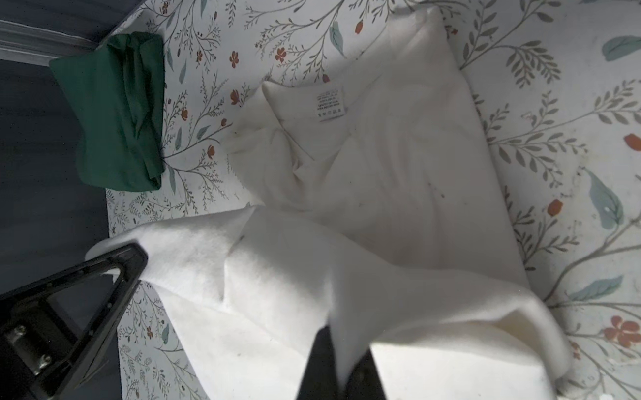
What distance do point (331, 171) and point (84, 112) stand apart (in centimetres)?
46.1

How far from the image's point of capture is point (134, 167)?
486 mm

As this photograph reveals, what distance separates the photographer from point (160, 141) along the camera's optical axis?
0.48 meters

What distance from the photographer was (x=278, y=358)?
0.21 metres

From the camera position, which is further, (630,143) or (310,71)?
(310,71)

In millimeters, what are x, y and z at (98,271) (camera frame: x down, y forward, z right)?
(40, 223, -137)

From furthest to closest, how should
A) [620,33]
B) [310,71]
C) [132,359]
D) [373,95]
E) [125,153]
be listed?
[132,359]
[125,153]
[310,71]
[373,95]
[620,33]

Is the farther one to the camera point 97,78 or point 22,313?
point 97,78

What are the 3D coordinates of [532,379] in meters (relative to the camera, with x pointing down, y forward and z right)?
(0.086, 0.176, 0.111)

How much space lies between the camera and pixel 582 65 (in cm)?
17.0

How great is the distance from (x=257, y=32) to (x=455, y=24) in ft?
0.68

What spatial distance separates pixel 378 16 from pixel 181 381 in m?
0.50

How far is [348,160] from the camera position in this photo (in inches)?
10.68

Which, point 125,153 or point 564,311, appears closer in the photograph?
point 564,311

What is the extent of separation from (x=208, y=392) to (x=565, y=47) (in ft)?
1.00

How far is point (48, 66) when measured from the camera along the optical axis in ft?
1.85

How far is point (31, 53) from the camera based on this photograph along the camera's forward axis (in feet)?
1.96

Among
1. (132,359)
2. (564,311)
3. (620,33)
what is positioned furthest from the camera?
(132,359)

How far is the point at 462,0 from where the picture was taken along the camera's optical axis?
20.6 cm

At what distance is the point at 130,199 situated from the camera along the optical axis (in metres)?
0.56

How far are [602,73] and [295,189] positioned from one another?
234mm

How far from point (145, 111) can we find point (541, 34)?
1.515 feet

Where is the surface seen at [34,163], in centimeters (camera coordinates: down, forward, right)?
(-6.4, 60.9, -49.4)
